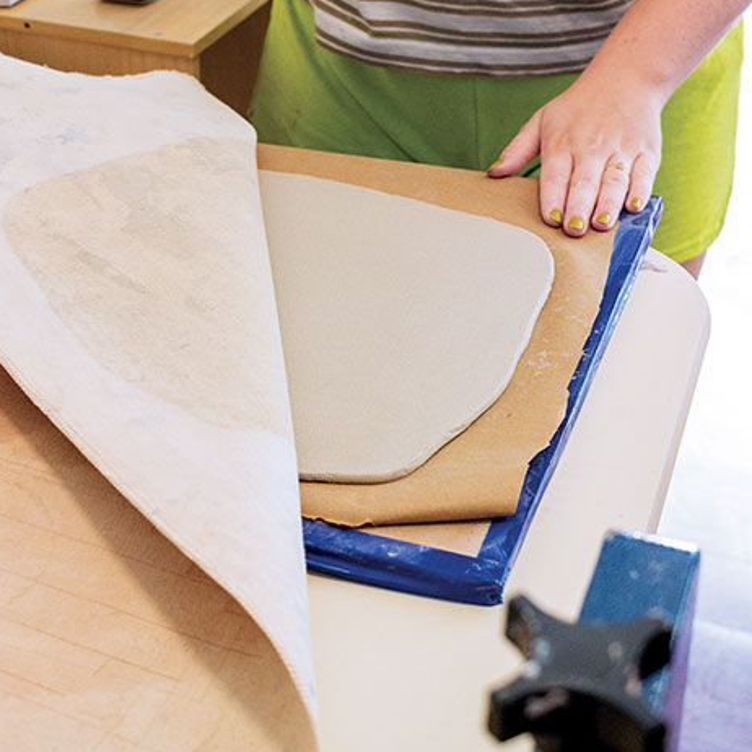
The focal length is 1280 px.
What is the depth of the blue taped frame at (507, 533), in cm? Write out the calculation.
Opposite edges: (303, 547), (658, 212)
Physical size ≈ 25.4 cm
Size in the image = √((658 - 303)² + (547 - 212)²) = 488 px
Depth = focal length × physical size / size in the image = 1280 × 25.4 / 488 = 66.6 cm
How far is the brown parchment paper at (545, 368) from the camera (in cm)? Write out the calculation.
Opposite edges: (428, 166), (428, 526)
Physical size ≈ 21.0 cm
Size in the image = 526 - 166 = 360 px
Depth = focal length × physical size / size in the image = 1280 × 21.0 / 360 = 74.7 cm
